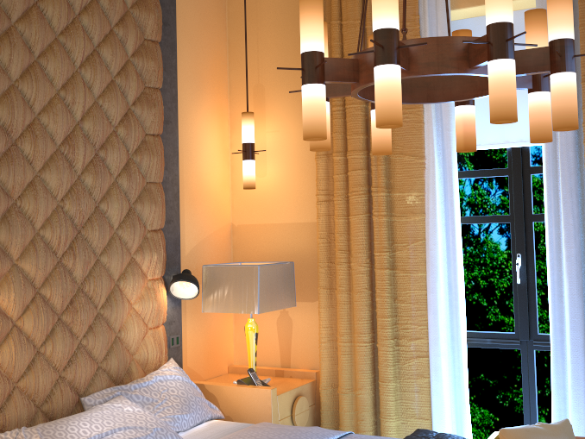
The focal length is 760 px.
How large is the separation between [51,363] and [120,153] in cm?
123

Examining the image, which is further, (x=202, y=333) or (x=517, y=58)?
(x=202, y=333)

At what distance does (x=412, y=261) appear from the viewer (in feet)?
15.7

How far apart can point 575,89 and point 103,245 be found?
263cm

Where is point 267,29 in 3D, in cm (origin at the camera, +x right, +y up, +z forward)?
(-18, 136, 544)

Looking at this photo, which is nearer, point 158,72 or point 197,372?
point 158,72

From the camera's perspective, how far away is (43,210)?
151 inches

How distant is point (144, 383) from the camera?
4.30m

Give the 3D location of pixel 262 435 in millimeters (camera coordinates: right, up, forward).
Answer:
(-148, -1072, 3832)

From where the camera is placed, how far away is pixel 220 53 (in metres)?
5.51

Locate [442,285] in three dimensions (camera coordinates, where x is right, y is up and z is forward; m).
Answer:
(0.91, -0.40, 4.70)

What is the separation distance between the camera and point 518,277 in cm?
480

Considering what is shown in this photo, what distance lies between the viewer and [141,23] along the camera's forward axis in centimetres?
459

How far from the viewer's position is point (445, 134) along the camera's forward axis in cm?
473

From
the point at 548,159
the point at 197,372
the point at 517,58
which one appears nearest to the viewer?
the point at 517,58

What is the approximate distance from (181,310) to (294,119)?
1.53 meters

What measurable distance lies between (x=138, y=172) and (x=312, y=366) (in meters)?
1.82

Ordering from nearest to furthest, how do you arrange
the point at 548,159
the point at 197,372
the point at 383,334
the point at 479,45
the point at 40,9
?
the point at 479,45 < the point at 40,9 < the point at 548,159 < the point at 383,334 < the point at 197,372

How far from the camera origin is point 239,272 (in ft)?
15.5

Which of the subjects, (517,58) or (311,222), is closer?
(517,58)

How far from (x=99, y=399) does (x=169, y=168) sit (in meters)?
1.51

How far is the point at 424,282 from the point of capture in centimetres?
475

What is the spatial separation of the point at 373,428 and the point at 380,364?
41 centimetres
